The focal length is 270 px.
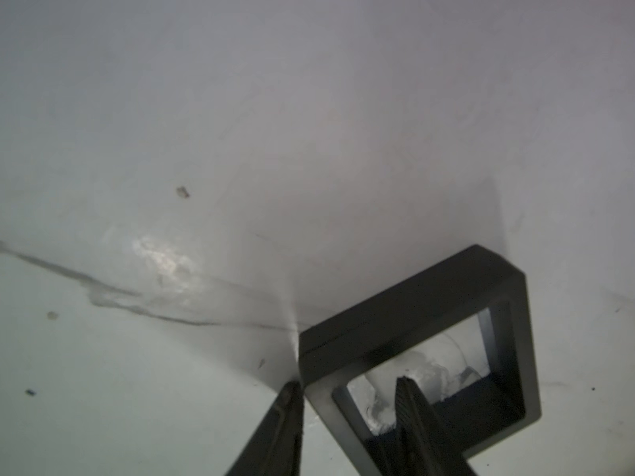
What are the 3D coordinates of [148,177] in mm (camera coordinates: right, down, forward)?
(-39, -13, 66)

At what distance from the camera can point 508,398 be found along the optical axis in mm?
99

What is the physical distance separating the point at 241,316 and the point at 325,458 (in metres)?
0.076

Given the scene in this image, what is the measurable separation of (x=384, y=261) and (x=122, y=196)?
0.070 meters

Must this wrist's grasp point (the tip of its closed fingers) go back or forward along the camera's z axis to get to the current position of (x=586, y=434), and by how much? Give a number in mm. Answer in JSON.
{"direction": "forward", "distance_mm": 49}

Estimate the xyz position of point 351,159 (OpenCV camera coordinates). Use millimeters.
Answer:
(10, -20, 70)

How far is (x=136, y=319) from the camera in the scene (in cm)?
7.8

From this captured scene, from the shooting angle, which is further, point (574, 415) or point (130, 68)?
point (574, 415)

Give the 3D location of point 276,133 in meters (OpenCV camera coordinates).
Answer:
(-0.009, -0.024, 0.066)

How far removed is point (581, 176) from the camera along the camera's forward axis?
0.081 metres

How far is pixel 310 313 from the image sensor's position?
8.6 cm

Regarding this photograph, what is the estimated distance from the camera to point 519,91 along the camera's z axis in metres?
0.069

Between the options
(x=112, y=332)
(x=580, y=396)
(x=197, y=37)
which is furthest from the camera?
(x=580, y=396)

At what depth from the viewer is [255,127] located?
0.065 meters

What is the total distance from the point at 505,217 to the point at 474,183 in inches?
0.70

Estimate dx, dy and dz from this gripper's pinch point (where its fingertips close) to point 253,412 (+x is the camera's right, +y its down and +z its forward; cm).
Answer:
(-3.1, 0.7, 0.2)

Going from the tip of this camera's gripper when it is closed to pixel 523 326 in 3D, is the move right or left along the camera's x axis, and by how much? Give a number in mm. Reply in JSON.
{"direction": "right", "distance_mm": 55}

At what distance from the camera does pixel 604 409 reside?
0.137 metres

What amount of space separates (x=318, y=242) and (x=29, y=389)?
0.290ft

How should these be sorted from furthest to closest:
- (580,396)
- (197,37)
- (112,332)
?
(580,396) → (112,332) → (197,37)

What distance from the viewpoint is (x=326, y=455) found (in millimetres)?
112

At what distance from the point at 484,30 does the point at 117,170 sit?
3.66 inches

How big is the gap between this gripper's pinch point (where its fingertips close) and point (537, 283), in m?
0.083

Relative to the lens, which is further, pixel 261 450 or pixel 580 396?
pixel 580 396

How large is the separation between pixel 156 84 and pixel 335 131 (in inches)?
1.56

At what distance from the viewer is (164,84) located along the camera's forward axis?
0.060m

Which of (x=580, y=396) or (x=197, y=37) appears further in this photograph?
(x=580, y=396)
